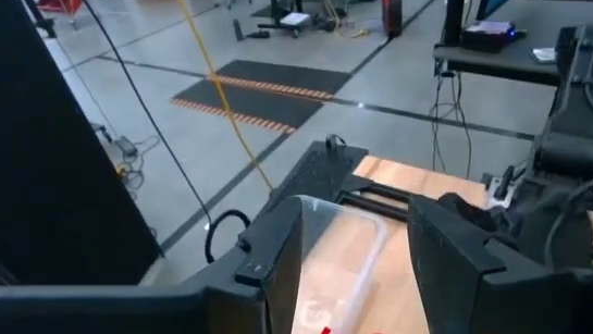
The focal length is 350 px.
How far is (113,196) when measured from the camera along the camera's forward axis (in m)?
1.494

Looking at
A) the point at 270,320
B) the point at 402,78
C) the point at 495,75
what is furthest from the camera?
the point at 402,78

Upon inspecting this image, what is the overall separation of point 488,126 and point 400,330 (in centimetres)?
206.8

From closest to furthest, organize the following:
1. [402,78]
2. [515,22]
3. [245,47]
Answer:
[515,22] < [402,78] < [245,47]

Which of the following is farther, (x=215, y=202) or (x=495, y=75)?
(x=215, y=202)

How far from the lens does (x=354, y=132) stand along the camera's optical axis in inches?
93.64

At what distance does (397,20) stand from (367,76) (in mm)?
1012

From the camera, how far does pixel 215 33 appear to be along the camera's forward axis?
439.7cm

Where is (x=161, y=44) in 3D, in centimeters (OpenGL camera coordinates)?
(-159.5, 145.8, -418.8)

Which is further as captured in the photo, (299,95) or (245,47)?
(245,47)

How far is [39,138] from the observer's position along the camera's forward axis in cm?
120.9

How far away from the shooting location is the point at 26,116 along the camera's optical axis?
116.4cm

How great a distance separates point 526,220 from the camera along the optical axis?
353 mm

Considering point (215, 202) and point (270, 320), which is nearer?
point (270, 320)

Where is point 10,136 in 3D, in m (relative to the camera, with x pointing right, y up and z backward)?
(-0.897, 0.096, -1.129)

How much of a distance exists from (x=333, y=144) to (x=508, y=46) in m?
0.673

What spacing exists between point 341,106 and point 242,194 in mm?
1092

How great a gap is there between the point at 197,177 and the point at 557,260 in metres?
2.056

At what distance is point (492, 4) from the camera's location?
3.060ft

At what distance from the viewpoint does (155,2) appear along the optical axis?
5.426 metres

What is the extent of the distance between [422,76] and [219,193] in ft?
6.301

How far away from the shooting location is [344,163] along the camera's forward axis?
1.313 meters

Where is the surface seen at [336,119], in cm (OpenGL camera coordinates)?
(29.2, 34.6, -252.8)
